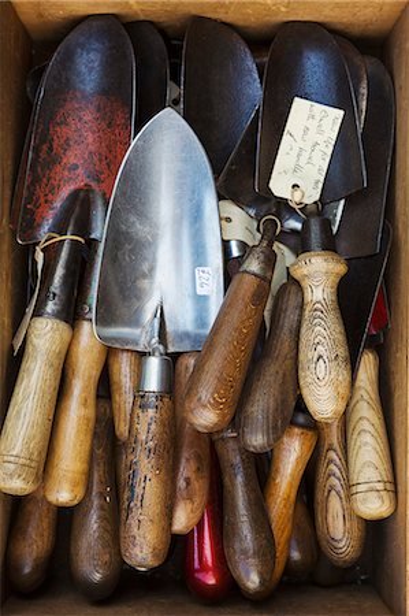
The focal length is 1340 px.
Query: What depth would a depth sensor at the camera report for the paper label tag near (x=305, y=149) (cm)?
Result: about 91.7 centimetres
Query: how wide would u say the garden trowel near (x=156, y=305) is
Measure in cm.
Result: about 8.0 centimetres
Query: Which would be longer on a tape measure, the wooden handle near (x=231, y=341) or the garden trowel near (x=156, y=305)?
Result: the garden trowel
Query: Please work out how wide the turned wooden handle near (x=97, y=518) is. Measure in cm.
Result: about 2.9 centimetres
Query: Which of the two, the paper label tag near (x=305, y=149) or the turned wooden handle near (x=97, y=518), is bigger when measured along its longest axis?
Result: the turned wooden handle
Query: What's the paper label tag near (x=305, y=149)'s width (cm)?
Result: about 3.6 centimetres
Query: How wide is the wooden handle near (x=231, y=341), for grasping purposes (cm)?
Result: about 2.8 centimetres
